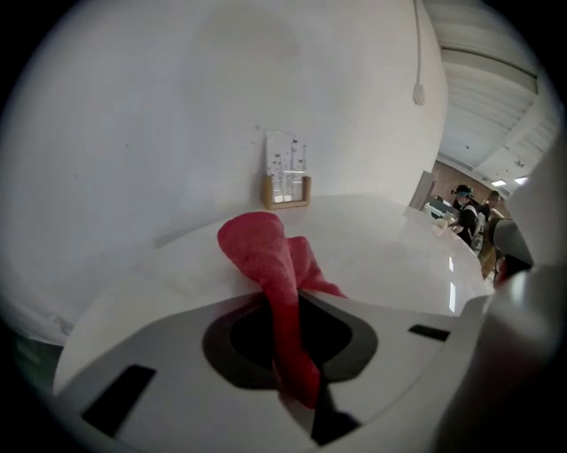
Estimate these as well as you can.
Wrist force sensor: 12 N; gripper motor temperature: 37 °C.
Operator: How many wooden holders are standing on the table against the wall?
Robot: There is one wooden holder on the table.
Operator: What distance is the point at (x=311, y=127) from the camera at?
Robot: 0.235 meters
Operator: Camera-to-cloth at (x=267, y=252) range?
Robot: 0.100 meters
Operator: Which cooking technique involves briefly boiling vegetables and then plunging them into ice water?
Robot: Blanching.
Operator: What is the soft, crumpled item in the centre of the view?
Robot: It is a piece of red fabric, apparently a cloth.
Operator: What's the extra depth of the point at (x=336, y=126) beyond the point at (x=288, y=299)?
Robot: 0.175 meters
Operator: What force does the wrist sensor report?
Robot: The wrist sensor reports a force of 12 N.
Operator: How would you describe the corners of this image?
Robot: Dark, with heavy vignetting.
